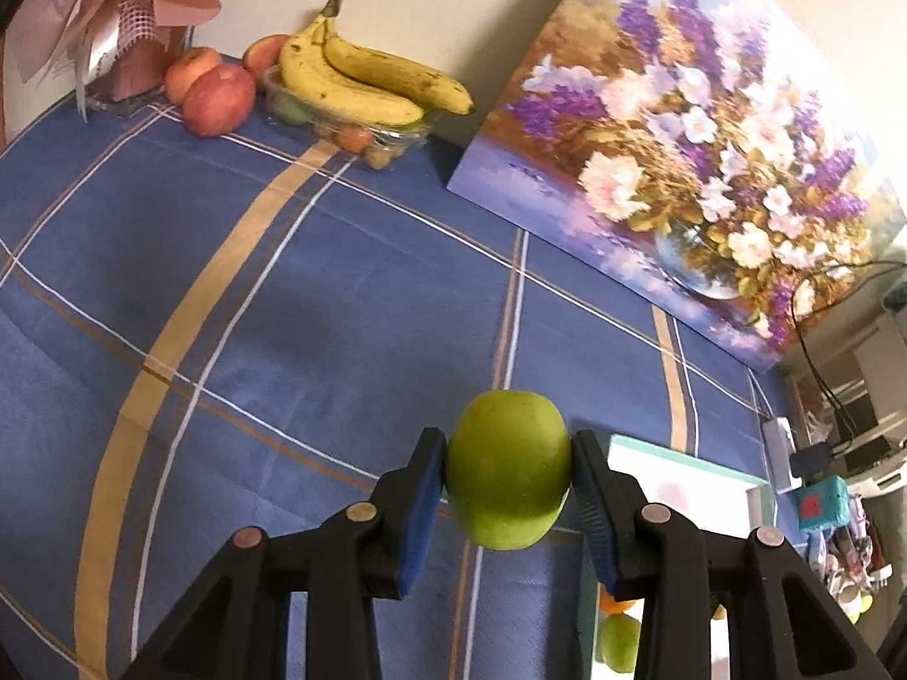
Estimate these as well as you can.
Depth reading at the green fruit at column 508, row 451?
102 mm
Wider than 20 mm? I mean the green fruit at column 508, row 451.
yes
